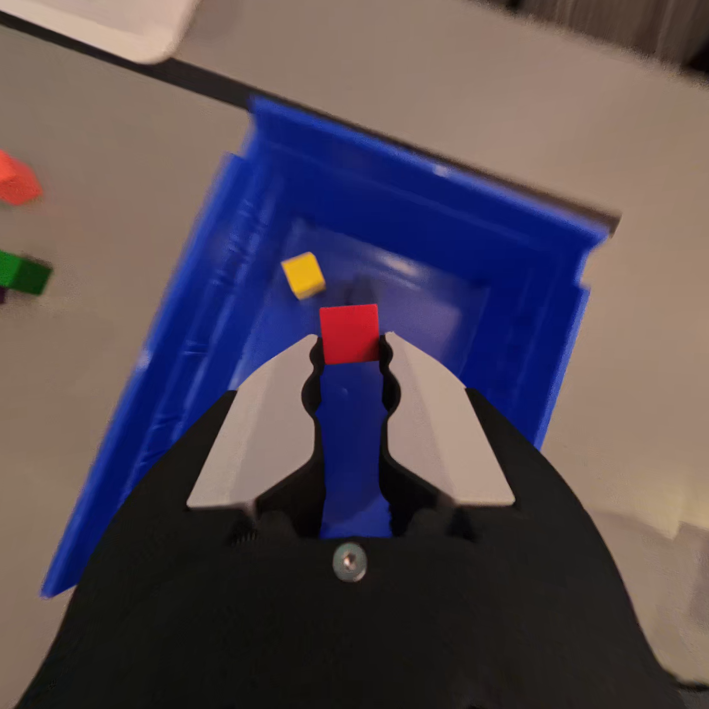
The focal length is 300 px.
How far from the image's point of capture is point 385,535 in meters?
0.25

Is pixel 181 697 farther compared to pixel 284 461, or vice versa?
pixel 284 461

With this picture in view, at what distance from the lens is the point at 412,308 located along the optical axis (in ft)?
0.85

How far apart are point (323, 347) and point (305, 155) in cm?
13.5

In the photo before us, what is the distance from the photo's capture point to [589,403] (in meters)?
0.26

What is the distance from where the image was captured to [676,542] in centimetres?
26.7

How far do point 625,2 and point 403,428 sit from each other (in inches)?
74.74

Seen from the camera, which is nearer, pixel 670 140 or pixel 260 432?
pixel 260 432

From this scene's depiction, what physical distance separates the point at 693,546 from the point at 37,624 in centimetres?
57.3

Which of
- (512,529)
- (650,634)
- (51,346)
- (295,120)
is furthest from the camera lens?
(650,634)

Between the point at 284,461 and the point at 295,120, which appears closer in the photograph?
the point at 284,461

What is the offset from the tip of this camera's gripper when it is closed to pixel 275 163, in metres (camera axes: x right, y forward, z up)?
(-0.052, 0.053, 0.121)

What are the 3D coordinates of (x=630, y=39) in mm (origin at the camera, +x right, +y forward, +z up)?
(991, 1068, 1130)

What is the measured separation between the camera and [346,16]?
10.88 inches

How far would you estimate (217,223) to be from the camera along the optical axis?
165 mm

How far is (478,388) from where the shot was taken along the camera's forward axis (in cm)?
22.6

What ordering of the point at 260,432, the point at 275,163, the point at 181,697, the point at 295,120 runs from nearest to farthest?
the point at 181,697, the point at 260,432, the point at 295,120, the point at 275,163

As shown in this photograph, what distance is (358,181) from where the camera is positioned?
0.19 metres

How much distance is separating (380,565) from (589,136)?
39.6 centimetres

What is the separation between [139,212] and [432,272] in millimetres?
261

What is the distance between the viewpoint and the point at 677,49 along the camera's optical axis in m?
1.07

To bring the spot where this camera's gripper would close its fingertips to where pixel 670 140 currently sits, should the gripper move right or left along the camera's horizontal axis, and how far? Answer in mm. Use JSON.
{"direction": "right", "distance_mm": 300}

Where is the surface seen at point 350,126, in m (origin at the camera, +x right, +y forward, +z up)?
(-0.003, 0.271, 0.208)

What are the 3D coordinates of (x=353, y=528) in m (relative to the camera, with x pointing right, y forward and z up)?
(-0.001, 0.250, -0.147)

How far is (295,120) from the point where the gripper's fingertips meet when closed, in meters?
0.13

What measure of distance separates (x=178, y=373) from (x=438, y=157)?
28.1 cm

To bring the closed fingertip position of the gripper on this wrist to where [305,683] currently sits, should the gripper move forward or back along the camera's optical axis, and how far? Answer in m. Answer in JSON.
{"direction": "back", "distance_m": 0.107}
